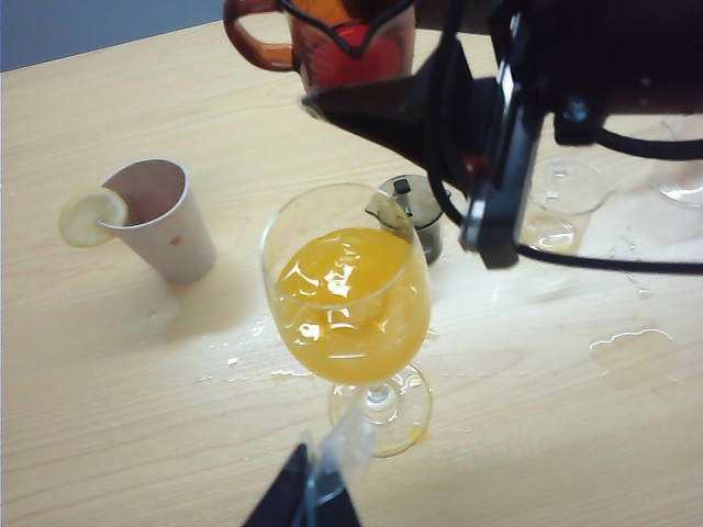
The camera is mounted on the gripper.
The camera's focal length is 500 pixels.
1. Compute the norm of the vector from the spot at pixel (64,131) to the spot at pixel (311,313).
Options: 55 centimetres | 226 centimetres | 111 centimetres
55 centimetres
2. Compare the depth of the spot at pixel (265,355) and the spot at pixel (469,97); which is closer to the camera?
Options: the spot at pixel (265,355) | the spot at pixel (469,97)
the spot at pixel (469,97)
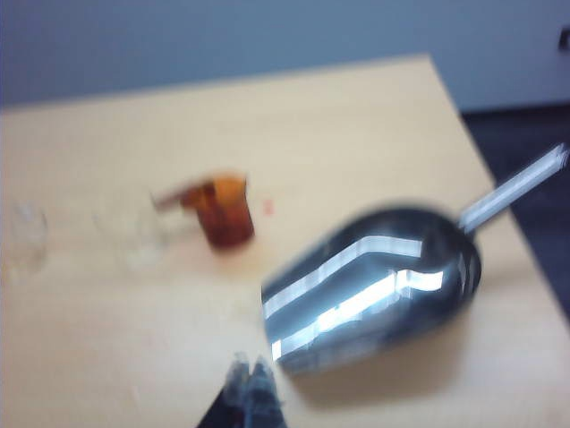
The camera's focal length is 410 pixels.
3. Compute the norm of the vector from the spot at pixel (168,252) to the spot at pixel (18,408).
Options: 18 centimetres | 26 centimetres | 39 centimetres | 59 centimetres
18 centimetres
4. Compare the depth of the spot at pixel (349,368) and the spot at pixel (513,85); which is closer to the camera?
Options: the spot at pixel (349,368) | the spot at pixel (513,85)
the spot at pixel (349,368)
